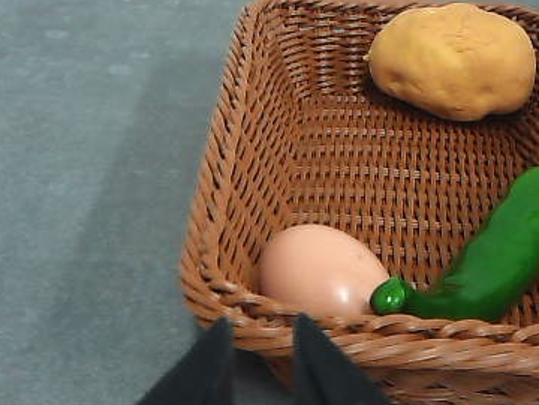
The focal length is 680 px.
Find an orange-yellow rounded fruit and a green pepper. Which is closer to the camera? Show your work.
Orange-yellow rounded fruit: pixel (451, 60), depth ≈ 37.0 cm
Green pepper: pixel (500, 248), depth ≈ 27.2 cm
Depths: 27.2 < 37.0
Closer to the camera: green pepper
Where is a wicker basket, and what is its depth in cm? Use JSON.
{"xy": [268, 113], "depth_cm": 35.2}
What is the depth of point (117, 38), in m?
0.523
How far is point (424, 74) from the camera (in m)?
0.377
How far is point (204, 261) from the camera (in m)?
0.218
